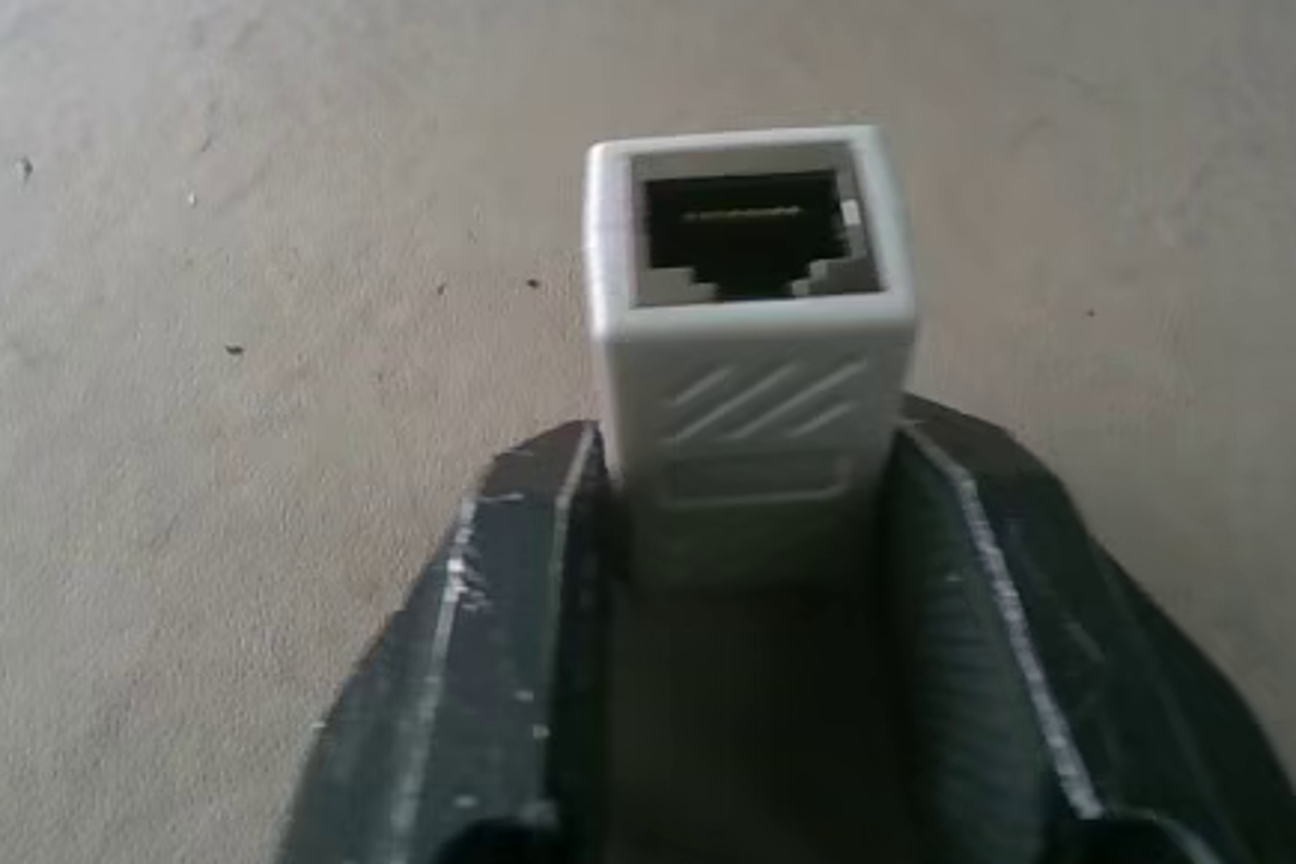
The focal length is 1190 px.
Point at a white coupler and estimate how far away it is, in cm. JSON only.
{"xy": [743, 338], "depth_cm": 7.9}
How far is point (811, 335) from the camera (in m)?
0.079
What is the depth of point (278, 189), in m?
0.127
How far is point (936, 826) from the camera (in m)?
0.084
